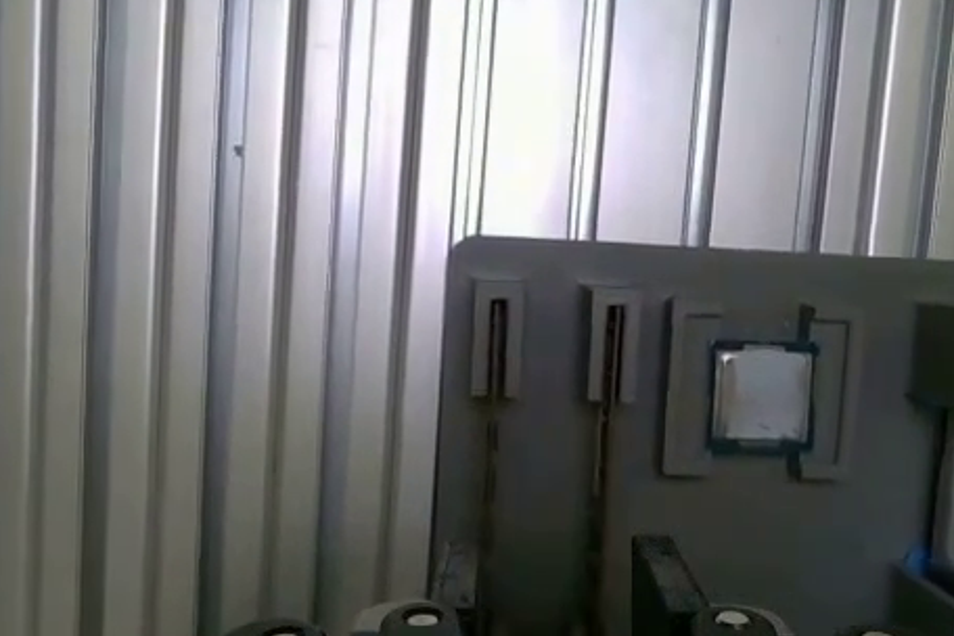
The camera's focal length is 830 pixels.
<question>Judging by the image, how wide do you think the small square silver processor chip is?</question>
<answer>3.3 cm</answer>
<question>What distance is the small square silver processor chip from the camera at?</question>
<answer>26.7 cm</answer>
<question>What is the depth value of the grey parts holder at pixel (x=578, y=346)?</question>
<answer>27.3 cm</answer>
